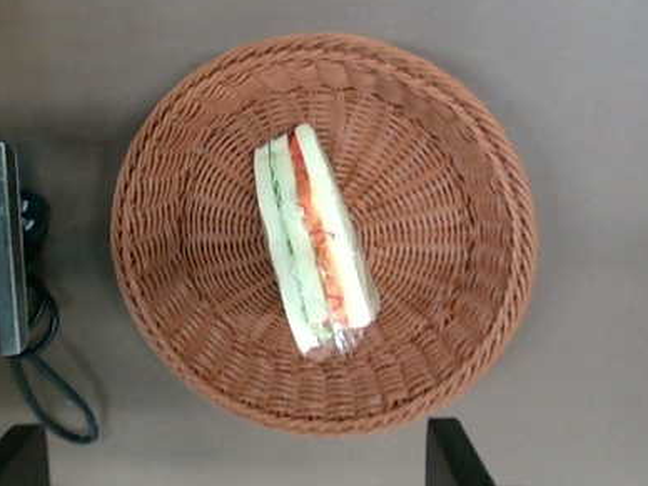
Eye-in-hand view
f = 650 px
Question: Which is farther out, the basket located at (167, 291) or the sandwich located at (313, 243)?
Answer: It's the basket.

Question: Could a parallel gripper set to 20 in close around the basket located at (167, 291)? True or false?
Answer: true

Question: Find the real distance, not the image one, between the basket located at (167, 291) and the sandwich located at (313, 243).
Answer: Around 5.7 in.

